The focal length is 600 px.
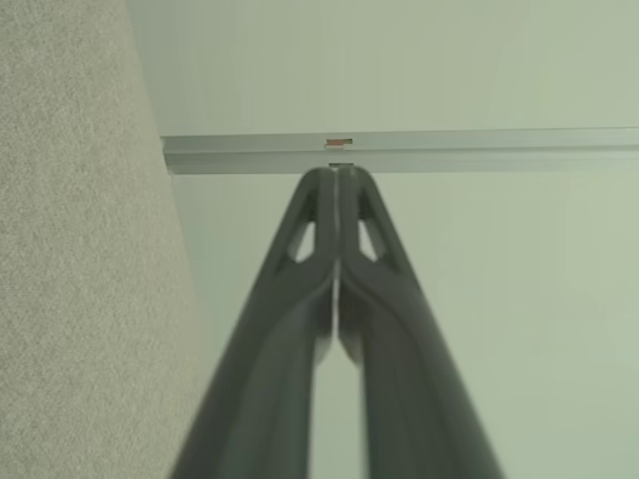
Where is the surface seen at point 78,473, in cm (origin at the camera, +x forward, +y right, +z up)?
(31.0, -12.0, -11.6)

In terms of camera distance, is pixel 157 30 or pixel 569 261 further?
pixel 569 261

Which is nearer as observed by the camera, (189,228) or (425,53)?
(425,53)

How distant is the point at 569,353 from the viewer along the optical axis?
108.1 centimetres

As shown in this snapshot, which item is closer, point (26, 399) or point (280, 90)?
point (26, 399)

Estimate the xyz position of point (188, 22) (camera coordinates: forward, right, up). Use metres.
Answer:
(0.688, -0.159, 0.265)

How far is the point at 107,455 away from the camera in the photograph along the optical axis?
0.346 metres

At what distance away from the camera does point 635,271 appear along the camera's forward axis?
37.40 inches

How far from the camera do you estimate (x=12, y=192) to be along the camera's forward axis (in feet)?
0.799

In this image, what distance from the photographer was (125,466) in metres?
0.371

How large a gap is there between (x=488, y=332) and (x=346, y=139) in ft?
1.527

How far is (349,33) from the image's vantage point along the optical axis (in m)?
0.689

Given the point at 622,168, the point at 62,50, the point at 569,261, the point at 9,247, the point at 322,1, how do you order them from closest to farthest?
the point at 9,247
the point at 62,50
the point at 322,1
the point at 622,168
the point at 569,261

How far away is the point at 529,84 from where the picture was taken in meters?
0.724

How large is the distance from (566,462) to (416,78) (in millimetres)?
969

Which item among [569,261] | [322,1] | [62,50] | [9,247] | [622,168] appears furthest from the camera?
[569,261]

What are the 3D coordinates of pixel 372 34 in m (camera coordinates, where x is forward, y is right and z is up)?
(0.689, 0.066, 0.250)

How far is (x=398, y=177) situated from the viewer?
841mm

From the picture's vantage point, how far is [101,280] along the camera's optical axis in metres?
0.330

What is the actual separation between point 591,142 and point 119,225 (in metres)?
0.661

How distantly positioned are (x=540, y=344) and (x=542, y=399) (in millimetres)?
163

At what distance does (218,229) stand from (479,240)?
401mm

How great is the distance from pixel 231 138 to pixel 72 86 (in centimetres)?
51.4
